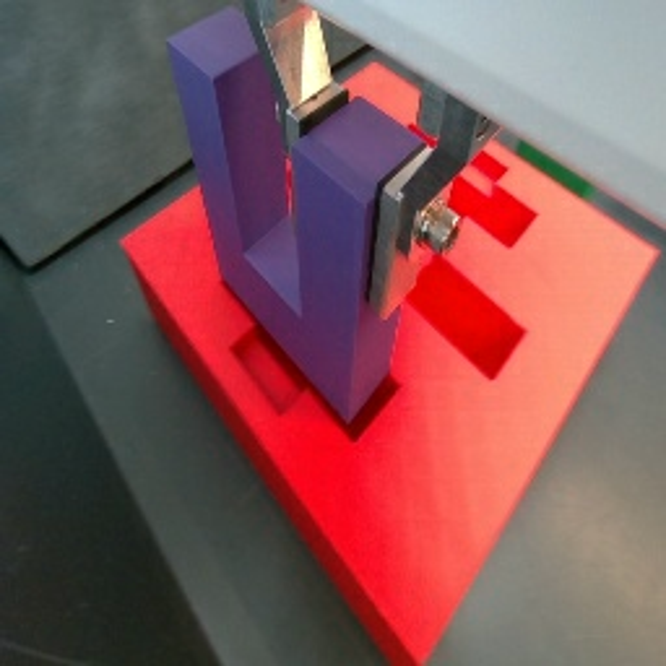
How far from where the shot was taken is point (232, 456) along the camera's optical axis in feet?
0.79

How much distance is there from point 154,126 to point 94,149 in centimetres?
4.9

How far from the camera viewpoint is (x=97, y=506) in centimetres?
19.3

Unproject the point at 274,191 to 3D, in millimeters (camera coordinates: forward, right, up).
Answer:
(200, -25, 53)

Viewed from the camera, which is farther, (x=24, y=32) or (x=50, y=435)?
(x=24, y=32)

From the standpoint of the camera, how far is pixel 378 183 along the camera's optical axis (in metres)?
0.12

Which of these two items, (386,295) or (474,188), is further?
(474,188)

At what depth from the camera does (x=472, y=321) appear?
244 millimetres

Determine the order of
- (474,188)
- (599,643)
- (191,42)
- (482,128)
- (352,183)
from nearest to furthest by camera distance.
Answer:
1. (482,128)
2. (352,183)
3. (191,42)
4. (599,643)
5. (474,188)

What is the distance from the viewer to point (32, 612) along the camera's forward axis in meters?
0.12

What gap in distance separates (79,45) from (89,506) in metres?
0.27

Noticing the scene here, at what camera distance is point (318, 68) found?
5.33 inches

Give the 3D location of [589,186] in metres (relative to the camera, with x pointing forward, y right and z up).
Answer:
(0.304, 0.199, 0.085)

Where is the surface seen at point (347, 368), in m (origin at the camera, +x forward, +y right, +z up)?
(0.171, 0.009, -0.010)

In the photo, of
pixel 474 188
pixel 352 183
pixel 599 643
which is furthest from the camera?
pixel 474 188

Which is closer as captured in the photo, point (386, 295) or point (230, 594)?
point (386, 295)

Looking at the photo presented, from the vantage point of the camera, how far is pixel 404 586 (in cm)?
15.9

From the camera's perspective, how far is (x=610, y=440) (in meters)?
0.24

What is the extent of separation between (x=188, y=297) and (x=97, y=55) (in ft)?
0.66

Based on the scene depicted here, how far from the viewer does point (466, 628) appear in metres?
0.20

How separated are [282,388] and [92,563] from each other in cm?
10.1

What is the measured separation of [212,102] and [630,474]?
0.27 meters

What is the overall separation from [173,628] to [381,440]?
0.371 ft
